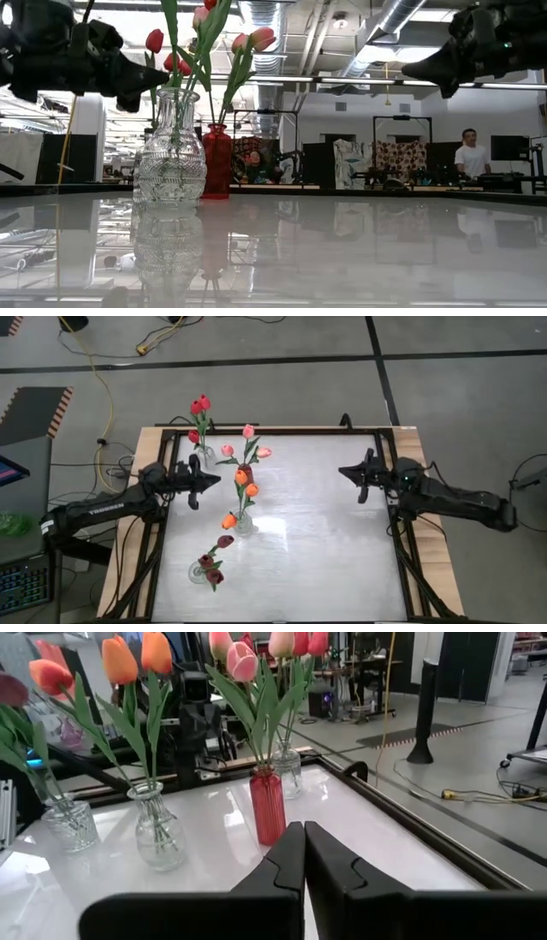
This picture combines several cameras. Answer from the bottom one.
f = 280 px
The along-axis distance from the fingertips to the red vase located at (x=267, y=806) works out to 308 mm.
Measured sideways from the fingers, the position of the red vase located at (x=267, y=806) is 29 mm left.
